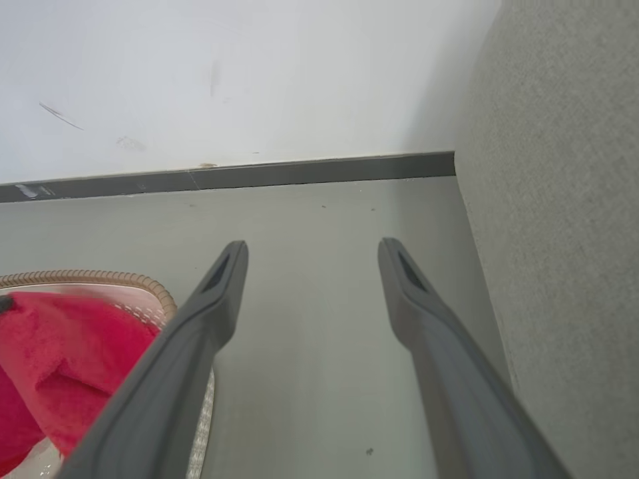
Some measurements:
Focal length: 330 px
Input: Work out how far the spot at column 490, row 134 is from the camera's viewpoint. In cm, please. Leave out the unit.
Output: 25.7
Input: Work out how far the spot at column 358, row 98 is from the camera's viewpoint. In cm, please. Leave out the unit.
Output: 39.1
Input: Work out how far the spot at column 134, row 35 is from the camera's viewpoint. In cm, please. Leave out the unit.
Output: 33.7
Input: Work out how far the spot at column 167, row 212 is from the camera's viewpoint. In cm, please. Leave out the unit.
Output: 51.7
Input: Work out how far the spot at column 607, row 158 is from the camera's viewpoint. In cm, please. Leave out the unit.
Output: 14.6
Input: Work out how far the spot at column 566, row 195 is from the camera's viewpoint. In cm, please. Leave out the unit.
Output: 16.8
